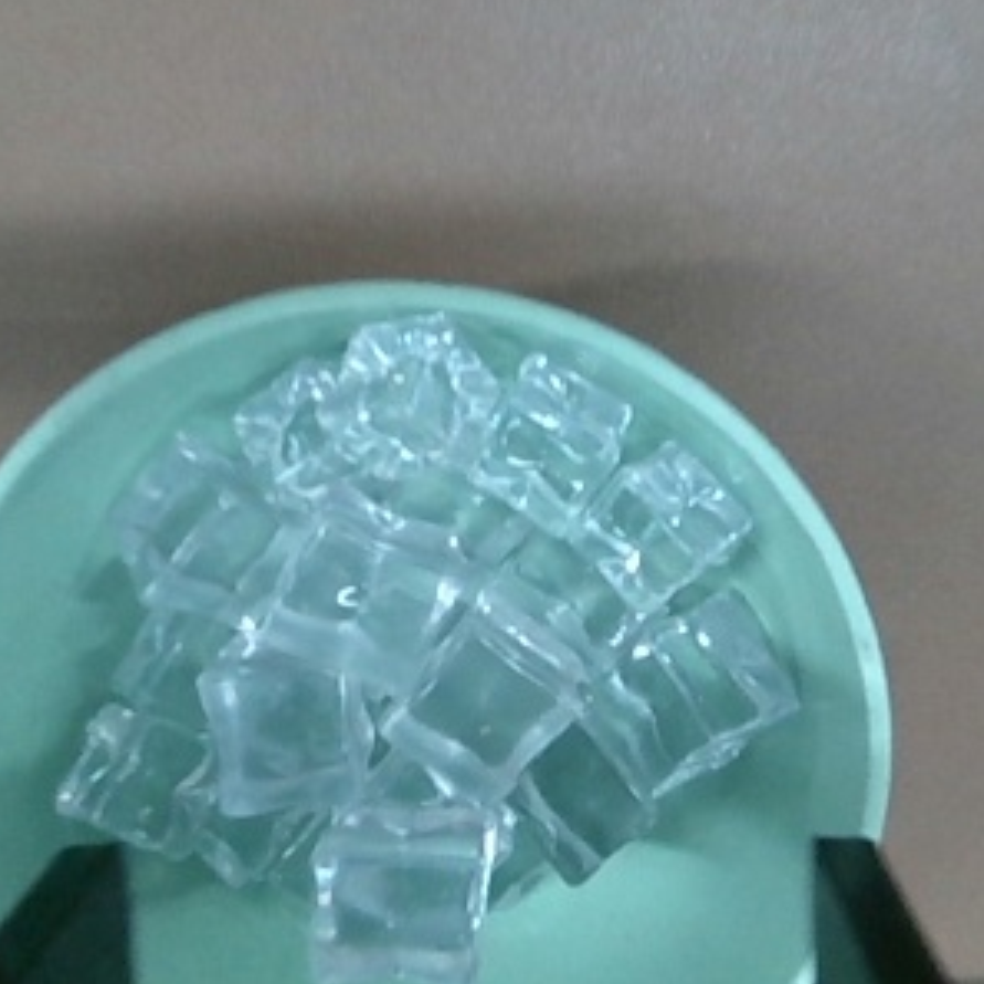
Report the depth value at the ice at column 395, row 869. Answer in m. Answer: The ice at column 395, row 869 sits about 0.197m away.
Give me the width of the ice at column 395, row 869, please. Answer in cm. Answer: That'd be about 2.6cm.
